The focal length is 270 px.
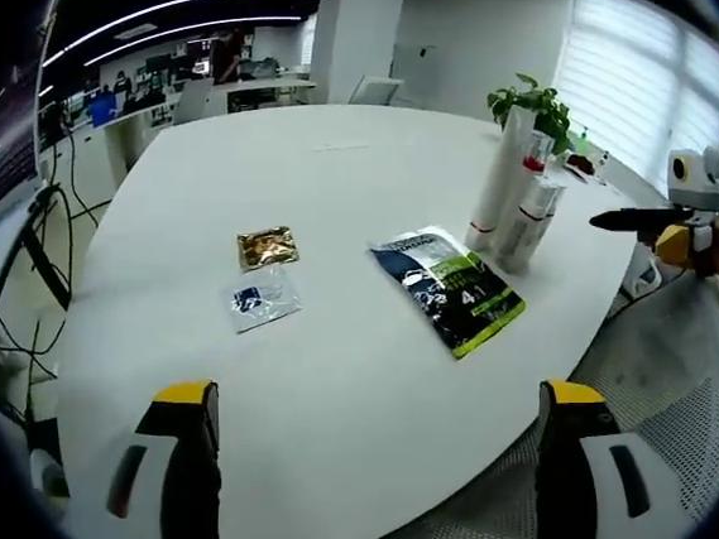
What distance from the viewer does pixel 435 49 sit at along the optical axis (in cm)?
231.8

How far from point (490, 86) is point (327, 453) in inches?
120.58

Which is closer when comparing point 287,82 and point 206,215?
point 206,215

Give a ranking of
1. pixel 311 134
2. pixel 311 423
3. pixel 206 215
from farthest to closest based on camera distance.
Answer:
pixel 311 134 > pixel 206 215 > pixel 311 423

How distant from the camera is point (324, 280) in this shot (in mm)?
261

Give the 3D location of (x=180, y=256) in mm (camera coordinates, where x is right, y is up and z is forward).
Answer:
(-211, 14, 262)

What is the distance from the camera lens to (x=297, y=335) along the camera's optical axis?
214 millimetres

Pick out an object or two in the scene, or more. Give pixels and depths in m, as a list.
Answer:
- small gold foil sachet (267, 248): 0.287 m
- smooth matt white worktop (346, 380): 0.189 m
- glossy black-and-green plastic pouch (449, 289): 0.261 m

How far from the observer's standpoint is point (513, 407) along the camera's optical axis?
174mm

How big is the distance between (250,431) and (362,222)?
269 mm

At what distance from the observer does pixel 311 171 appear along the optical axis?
17.45 inches

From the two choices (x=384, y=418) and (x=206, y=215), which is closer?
(x=384, y=418)

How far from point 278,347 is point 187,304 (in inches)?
4.18

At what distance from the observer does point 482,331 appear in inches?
8.99

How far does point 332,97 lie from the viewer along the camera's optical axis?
2460 millimetres

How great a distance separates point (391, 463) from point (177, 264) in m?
0.287

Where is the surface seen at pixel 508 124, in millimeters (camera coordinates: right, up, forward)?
(148, 147, 209)

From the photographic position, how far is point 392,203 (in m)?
0.385
